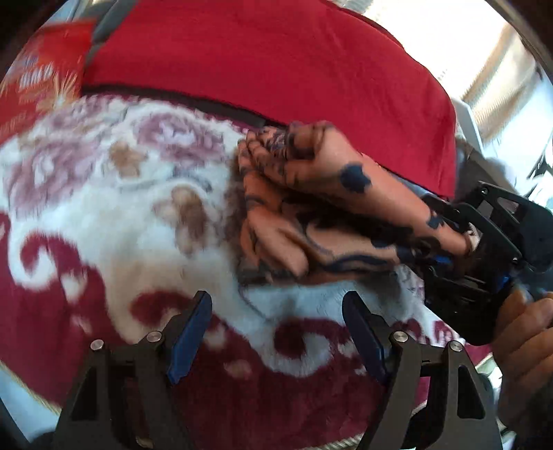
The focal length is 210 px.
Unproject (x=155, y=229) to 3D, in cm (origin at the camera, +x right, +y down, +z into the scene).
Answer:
(-8.7, -0.4, 13.7)

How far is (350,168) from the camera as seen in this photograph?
9.0cm

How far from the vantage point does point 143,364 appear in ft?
0.17

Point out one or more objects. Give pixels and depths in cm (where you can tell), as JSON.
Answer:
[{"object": "blanket", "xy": [114, 221], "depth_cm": 11.7}, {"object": "orange cloth", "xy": [321, 204]}, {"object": "red cushion", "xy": [276, 69], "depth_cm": 36.1}]

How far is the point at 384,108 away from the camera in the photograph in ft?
1.43

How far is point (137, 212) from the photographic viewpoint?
5.27 inches

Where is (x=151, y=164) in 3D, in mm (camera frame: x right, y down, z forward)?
(-117, -67, 168)

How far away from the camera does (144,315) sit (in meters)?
0.10

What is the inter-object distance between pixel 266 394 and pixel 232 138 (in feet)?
0.99

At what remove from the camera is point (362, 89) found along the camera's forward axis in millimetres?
411

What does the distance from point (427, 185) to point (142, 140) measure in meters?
0.74

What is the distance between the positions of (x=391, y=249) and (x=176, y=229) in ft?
0.48

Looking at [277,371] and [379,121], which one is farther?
[379,121]

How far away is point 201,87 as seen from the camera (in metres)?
0.34

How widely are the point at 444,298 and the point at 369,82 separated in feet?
1.77

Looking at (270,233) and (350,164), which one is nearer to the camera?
(350,164)

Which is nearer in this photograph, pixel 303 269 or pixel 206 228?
pixel 303 269

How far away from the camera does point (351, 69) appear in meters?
0.39
